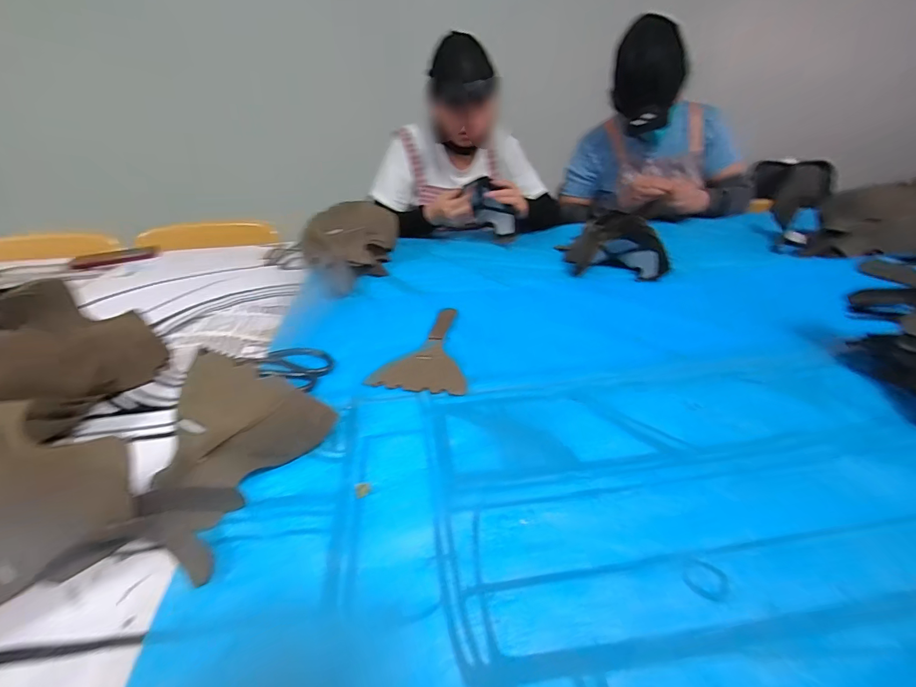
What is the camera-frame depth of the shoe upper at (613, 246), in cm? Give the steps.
Edges: (556, 248), (669, 257)
True span across the view ≈ 18.9 cm
Span in pixels = √((669 - 556)² + (257 - 248)²) = 113 px
Focal length ≈ 410 px
Distance = focal length × true span / span in pixels = 410 × 18.9 / 113 = 68.6 cm
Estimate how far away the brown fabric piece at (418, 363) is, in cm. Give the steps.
Edges: (364, 382), (466, 382)
True span across the view ≈ 13.8 cm
Span in pixels = 466 - 364 = 102 px
Distance = focal length × true span / span in pixels = 410 × 13.8 / 102 = 55.5 cm
